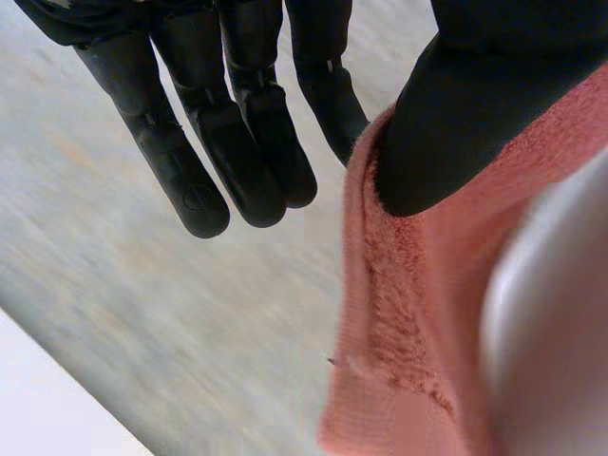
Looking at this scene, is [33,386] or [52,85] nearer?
[33,386]

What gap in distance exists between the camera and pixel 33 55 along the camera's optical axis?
0.564 metres

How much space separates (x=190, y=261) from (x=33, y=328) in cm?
23.1

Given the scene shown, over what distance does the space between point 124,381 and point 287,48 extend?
55.7 cm

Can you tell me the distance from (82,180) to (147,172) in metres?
0.095

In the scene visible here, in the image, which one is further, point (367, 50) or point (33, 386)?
point (367, 50)

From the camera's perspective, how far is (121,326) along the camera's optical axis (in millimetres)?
523

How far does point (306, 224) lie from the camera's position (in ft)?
1.838

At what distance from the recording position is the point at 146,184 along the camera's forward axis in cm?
55.1

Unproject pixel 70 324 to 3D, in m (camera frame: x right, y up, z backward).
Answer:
(-0.328, -0.131, -0.518)

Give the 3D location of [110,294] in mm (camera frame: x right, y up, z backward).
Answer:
(-276, -91, -527)

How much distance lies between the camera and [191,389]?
0.518 meters

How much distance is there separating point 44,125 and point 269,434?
558 mm

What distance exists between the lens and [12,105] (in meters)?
0.552

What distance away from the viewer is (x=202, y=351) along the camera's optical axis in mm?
526

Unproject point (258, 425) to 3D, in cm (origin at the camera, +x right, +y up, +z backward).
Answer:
(-6.4, -27.1, -51.8)

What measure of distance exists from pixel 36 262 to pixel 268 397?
0.381 m

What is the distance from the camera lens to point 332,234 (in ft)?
1.842

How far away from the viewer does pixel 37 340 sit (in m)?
0.512

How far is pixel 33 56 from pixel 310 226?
49.5 centimetres

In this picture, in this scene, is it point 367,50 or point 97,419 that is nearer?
point 97,419
